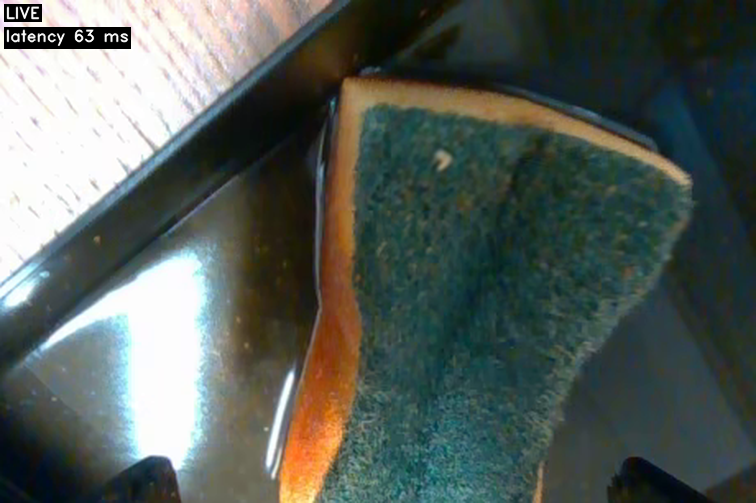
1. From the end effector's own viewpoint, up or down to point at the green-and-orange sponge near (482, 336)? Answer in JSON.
{"result": "up"}
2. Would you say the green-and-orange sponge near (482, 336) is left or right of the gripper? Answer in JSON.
{"result": "right"}
